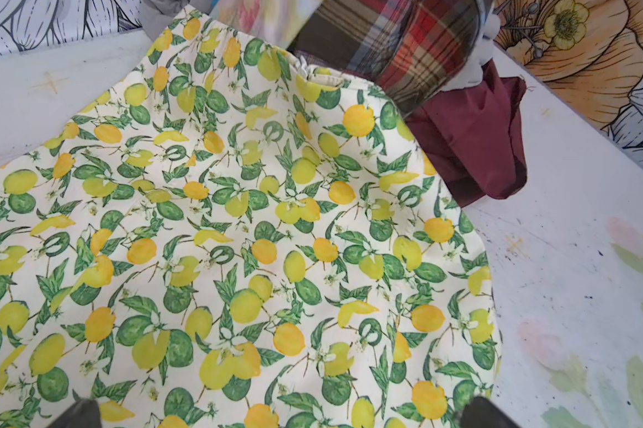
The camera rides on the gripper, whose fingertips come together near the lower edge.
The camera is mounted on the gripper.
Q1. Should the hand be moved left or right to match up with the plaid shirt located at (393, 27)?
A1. right

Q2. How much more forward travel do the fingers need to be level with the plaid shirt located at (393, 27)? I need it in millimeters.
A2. 231 mm

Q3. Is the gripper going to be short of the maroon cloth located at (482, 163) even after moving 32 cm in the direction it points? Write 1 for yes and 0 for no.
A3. 0

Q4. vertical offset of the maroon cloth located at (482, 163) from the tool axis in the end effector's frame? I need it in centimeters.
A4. down: 2.1 cm

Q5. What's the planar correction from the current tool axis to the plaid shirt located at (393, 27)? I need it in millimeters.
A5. right: 82 mm, then up: 78 mm

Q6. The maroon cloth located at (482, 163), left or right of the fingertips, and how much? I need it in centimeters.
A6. right: 17.4 cm

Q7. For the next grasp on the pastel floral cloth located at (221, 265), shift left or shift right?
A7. left

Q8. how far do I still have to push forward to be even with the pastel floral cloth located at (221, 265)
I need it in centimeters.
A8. 17.3 cm

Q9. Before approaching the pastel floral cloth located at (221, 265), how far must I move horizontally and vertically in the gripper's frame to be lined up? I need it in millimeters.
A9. left: 45 mm, then down: 72 mm

